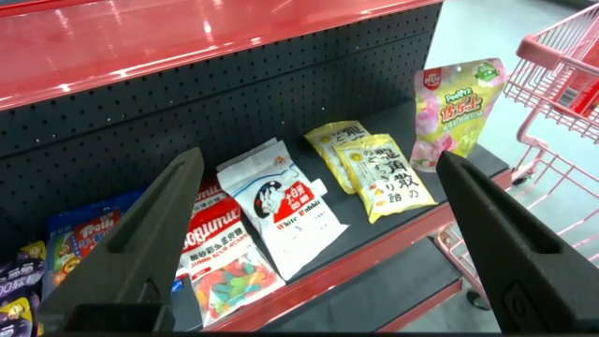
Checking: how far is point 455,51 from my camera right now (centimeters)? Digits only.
221.5

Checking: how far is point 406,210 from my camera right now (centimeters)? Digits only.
53.9

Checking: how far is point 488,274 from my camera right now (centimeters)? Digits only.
9.0

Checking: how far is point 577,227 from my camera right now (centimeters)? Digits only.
101.2

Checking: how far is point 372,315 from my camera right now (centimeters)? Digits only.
80.3

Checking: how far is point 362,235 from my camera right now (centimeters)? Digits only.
51.4

